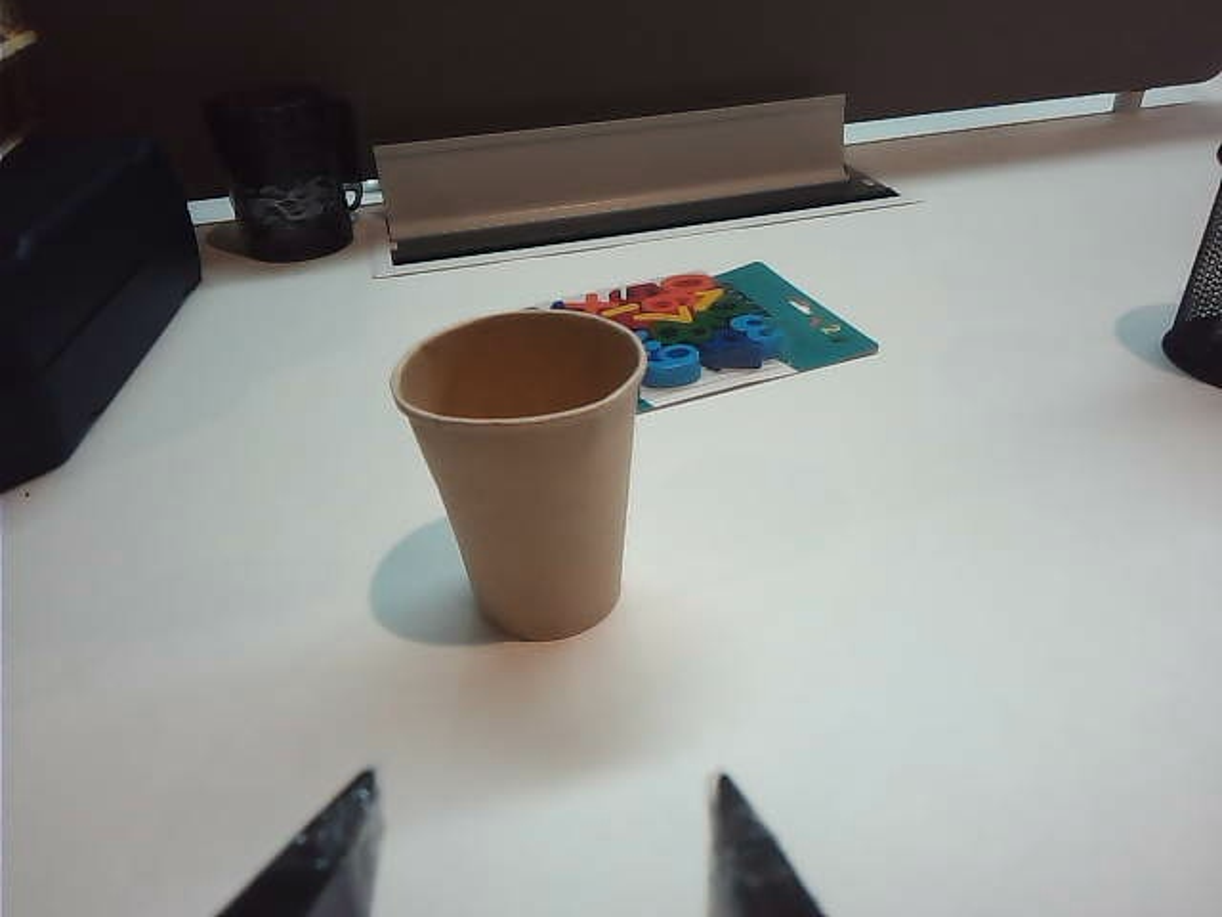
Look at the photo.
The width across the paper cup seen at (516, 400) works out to 6.1cm.
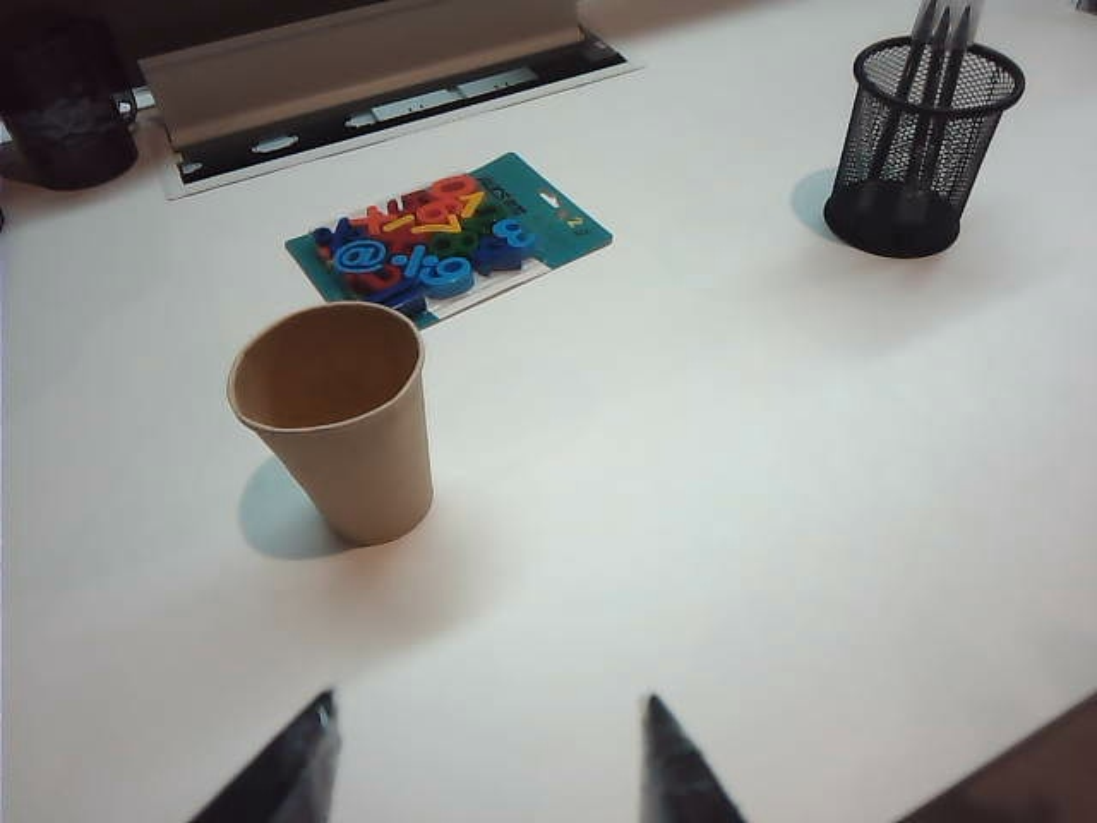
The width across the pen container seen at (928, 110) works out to 7.5cm.
